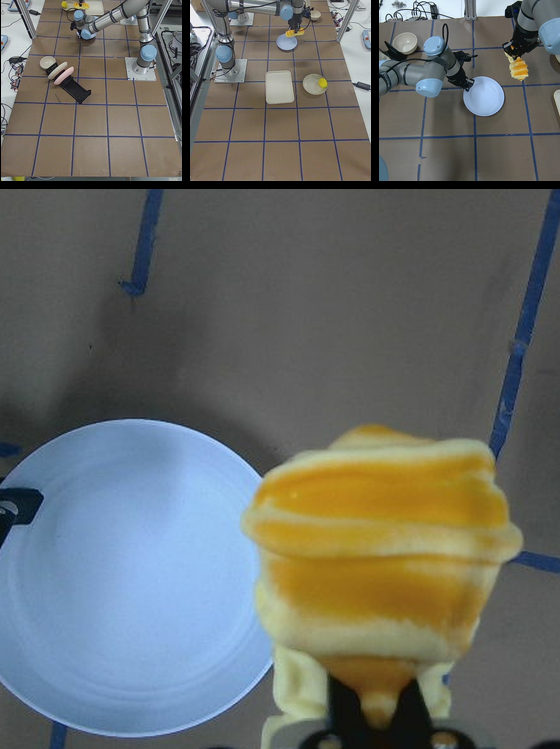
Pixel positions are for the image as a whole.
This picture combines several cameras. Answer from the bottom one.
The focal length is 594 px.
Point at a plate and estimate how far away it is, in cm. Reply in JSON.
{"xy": [130, 581], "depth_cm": 39.3}
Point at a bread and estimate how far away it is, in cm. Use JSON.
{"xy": [382, 555], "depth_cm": 13.0}
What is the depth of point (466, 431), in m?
0.379
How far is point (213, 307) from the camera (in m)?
0.373
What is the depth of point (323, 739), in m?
0.114
